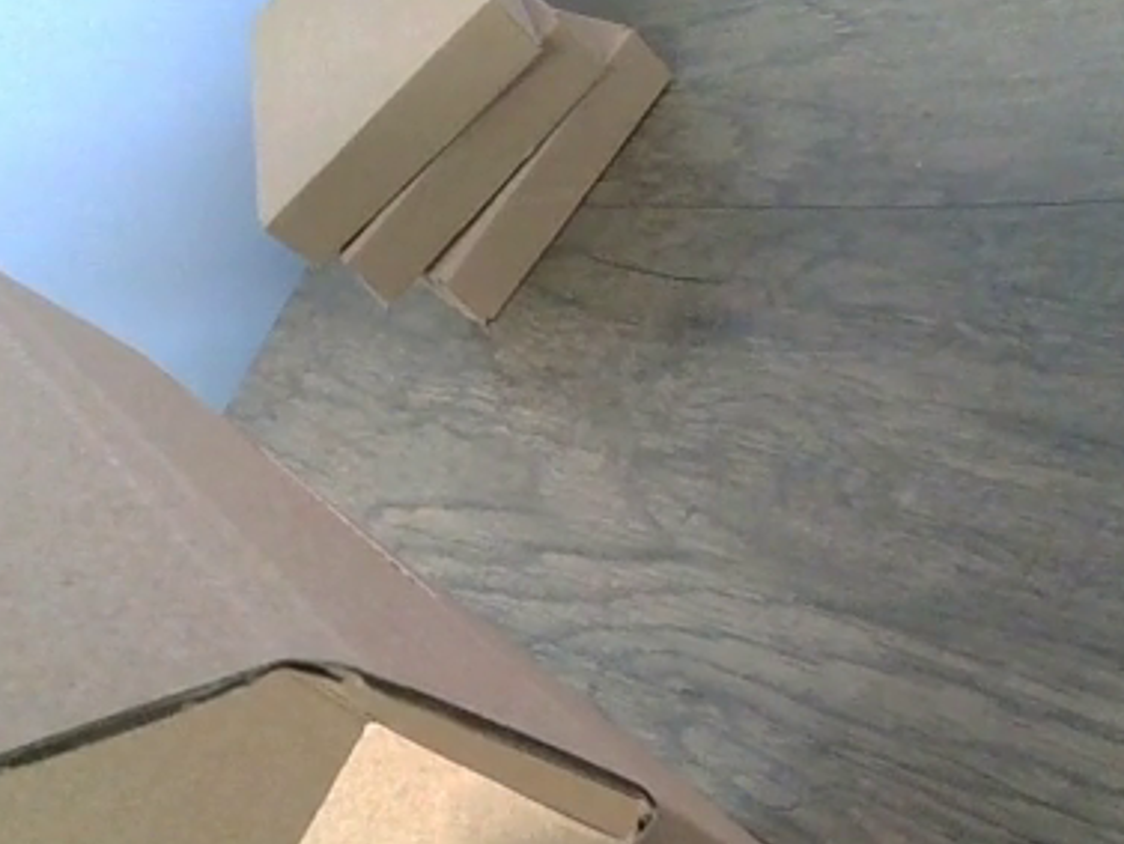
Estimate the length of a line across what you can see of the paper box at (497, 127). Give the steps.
True size ~ 13.7 cm
Edge pixels: (378, 296), (573, 21)
Apparent size = sqrt((573 - 378)**2 + (296 - 21)**2) = 337 px
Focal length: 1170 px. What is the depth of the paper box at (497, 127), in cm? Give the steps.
Depth = focal length * true size / apparent size = 1170 * 13.7 / 337 = 47.6 cm
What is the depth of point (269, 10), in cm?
59.4
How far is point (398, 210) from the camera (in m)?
0.480
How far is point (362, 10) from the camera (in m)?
0.506
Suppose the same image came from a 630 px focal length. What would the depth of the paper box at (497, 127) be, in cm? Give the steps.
Depth = focal length * true size / apparent size = 630 * 13.7 / 337 = 25.6 cm
